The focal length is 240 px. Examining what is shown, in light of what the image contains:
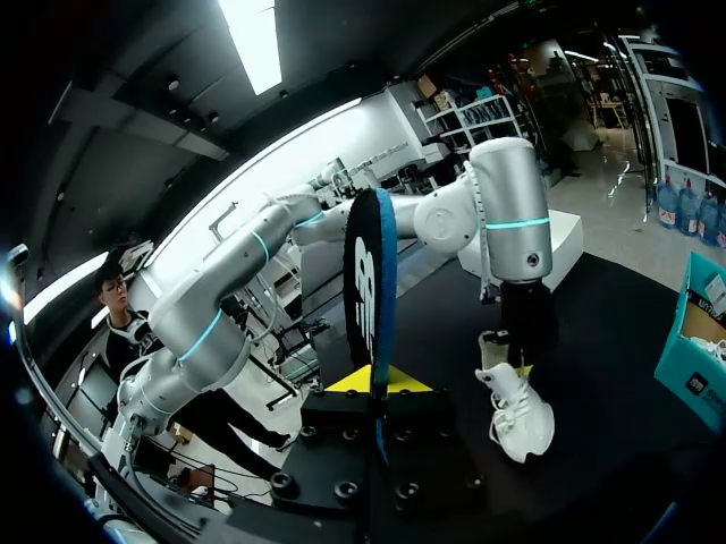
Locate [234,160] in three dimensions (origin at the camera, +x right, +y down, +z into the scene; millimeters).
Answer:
(-2898, -2360, 3661)

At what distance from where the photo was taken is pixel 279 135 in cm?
376.1

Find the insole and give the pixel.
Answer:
(373, 285)

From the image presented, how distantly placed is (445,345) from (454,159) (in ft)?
11.313

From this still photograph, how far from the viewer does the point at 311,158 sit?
162.17 inches

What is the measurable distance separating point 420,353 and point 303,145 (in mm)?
4667

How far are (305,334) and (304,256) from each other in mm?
876

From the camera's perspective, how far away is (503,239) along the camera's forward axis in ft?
0.892

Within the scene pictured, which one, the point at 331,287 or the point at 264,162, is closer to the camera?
the point at 331,287

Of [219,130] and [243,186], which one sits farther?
[243,186]

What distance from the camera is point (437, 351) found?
0.653 m

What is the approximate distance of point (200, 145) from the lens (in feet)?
7.685

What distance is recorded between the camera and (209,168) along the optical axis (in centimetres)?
351.7

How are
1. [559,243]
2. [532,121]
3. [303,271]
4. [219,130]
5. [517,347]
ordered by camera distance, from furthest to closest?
[219,130], [532,121], [303,271], [559,243], [517,347]

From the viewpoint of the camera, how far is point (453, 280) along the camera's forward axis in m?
0.873

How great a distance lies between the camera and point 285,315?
203.3 cm

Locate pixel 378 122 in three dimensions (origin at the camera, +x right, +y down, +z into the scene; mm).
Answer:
(-37, -3259, 4214)

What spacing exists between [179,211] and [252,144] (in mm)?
2109

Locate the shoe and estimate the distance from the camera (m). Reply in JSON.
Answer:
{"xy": [516, 411], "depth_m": 0.292}
